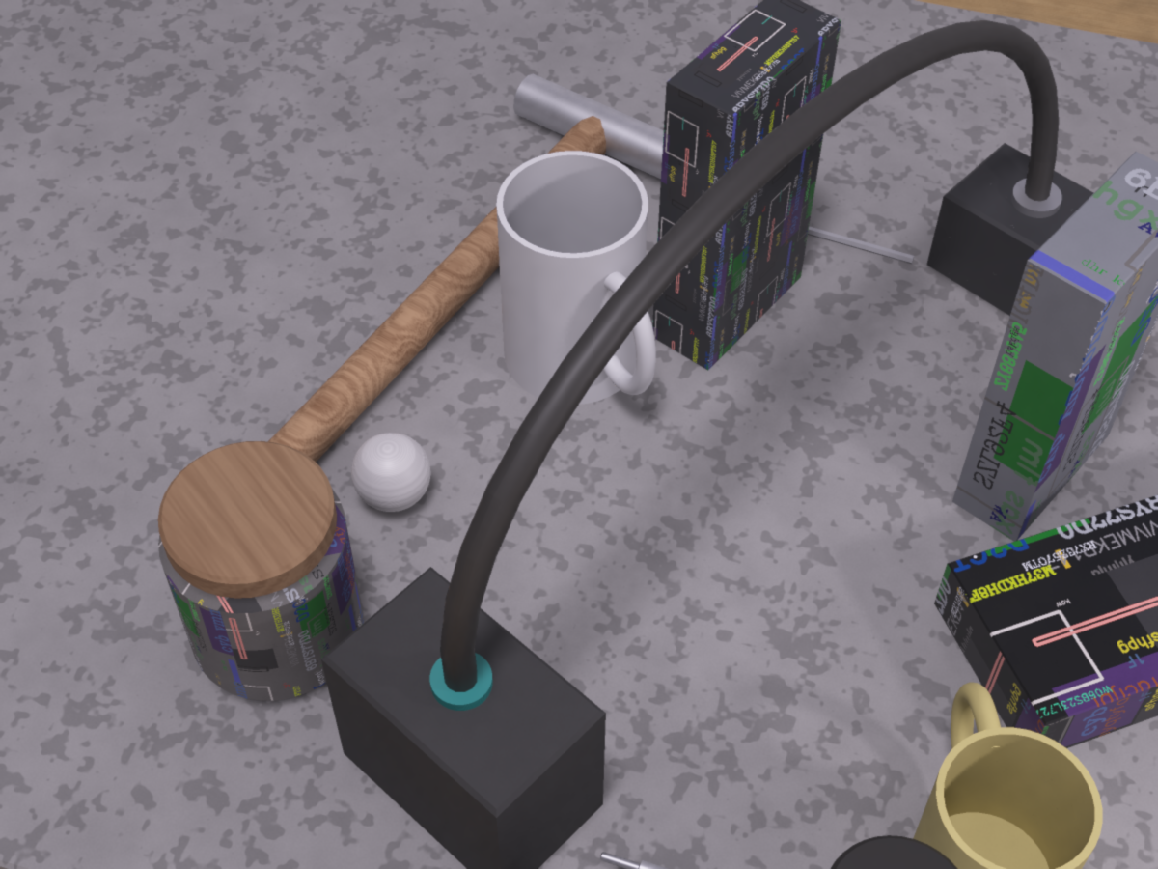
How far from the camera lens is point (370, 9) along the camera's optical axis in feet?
3.57

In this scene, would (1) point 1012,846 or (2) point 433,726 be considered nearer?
(2) point 433,726

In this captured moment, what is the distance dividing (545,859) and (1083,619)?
269mm

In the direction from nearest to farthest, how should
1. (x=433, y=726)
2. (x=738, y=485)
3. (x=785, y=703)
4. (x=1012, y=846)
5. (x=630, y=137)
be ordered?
1. (x=433, y=726)
2. (x=1012, y=846)
3. (x=785, y=703)
4. (x=738, y=485)
5. (x=630, y=137)

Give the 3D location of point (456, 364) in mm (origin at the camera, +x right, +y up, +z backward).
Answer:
(-67, 38, -902)

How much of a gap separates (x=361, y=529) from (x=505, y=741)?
0.20 m

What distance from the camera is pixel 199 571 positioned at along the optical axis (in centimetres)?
69.7

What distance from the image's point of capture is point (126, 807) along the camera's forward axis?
29.21 inches

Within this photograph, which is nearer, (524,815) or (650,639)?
(524,815)

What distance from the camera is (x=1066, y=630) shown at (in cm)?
75.6

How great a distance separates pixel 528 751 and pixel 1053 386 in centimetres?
28.8

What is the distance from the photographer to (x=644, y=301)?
1.975ft

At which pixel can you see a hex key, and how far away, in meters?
(861, 245), 0.953 meters

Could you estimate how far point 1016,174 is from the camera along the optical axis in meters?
0.91

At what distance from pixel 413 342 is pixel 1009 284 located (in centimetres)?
32.8

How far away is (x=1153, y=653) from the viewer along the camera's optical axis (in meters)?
0.75

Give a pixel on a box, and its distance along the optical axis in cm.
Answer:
(1066, 352), 72.3 cm

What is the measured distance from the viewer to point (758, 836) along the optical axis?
2.409 ft

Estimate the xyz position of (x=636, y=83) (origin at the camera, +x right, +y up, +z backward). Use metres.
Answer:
(0.036, 0.222, -1.044)
